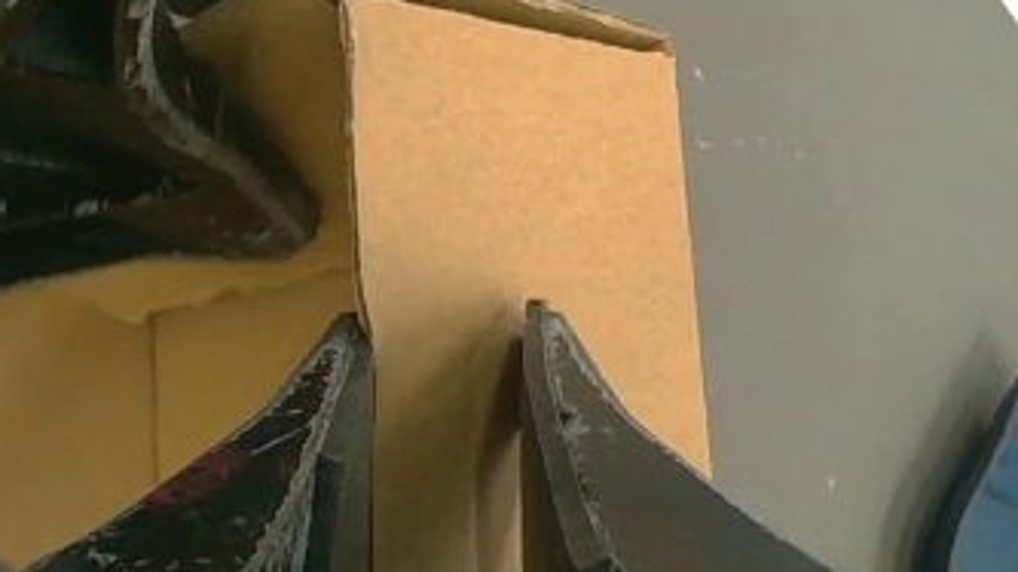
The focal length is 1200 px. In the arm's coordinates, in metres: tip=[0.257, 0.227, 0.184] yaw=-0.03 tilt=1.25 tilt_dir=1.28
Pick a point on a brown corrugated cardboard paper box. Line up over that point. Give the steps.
Brown corrugated cardboard paper box: pixel (475, 130)
Spot straight below the gripper: (2, 418)
Error right in the picture ≈ -0.003 m
Error up in the picture ≈ 0.024 m
Picture right, in the arm's axes = (cos(yaw), sin(yaw)) = (cos(-0.03), sin(-0.03)) = (1.000, -0.030)
Picture up, in the arm's axes = (-sin(yaw), cos(yaw)) = (0.030, 1.000)
Move = error right * picture right + error up * picture up = -0.003 * (1.000, -0.030) + 0.024 * (0.030, 1.000) = (-0.002, 0.024) m
Target = tip + move = (0.257, 0.227) + (-0.002, 0.024) = (0.255, 0.251) m
Distance to move = sqrt((-0.002)^2 + 0.024^2) = 0.024 m
Lined up already (within 0.02 m)? 0.024 >= 0.02, so no
